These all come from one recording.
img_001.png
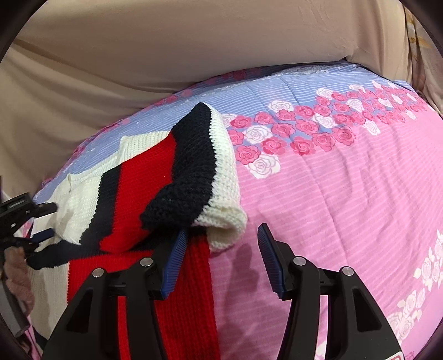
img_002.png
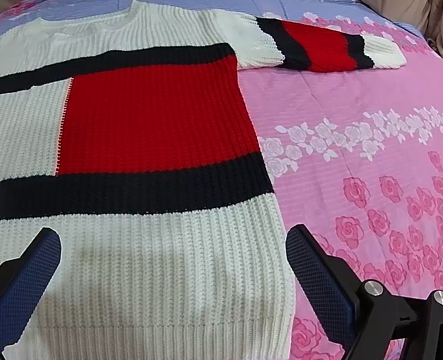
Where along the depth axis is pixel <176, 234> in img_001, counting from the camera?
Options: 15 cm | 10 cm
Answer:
10 cm
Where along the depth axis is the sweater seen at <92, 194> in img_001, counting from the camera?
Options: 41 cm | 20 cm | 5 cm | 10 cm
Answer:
20 cm
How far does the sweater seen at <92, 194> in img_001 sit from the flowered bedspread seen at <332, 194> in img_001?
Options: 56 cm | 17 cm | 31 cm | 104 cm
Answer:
31 cm
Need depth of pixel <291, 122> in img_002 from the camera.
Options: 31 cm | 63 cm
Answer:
31 cm
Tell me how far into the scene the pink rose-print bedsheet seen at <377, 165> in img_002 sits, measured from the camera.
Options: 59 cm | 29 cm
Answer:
29 cm
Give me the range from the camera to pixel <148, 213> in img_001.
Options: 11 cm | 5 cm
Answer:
11 cm
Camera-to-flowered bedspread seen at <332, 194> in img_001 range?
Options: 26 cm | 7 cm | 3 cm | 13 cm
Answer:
13 cm
